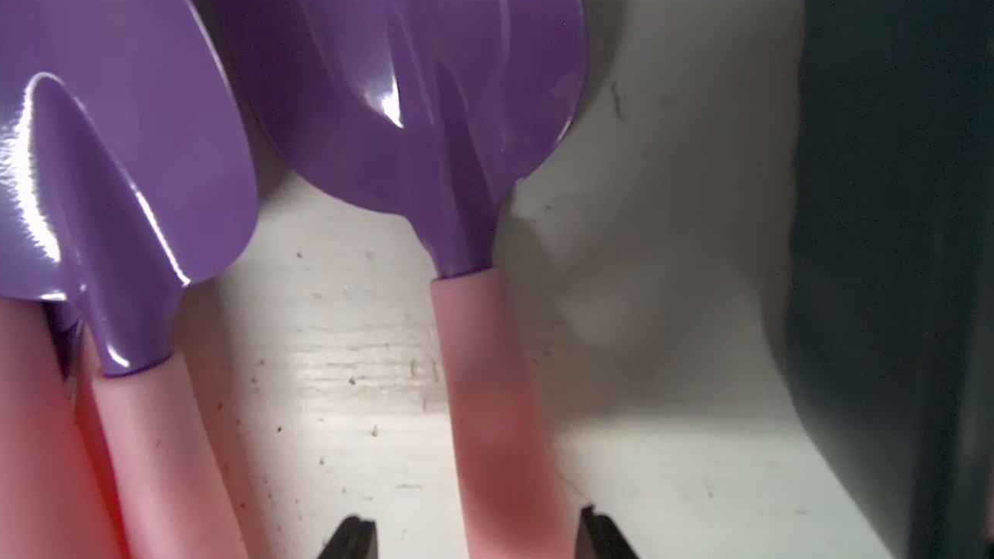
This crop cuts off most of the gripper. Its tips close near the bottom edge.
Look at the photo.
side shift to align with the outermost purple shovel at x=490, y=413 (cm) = 0.3 right
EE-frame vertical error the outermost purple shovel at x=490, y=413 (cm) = 1.1 up
